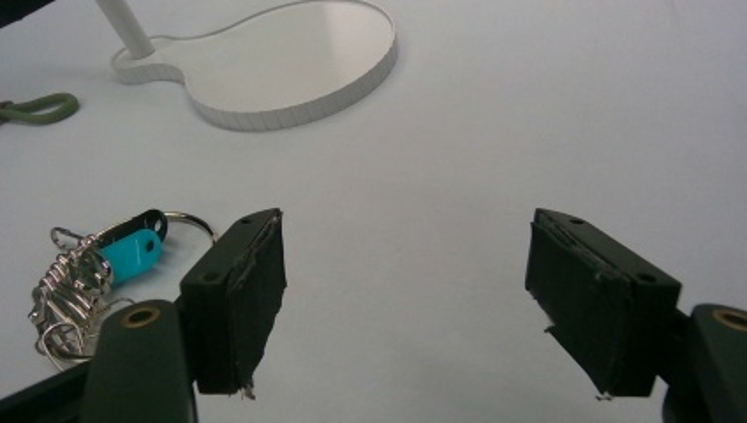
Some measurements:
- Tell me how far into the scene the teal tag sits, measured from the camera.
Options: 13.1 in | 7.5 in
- 7.5 in
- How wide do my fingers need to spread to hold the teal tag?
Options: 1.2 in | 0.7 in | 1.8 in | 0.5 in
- 1.2 in
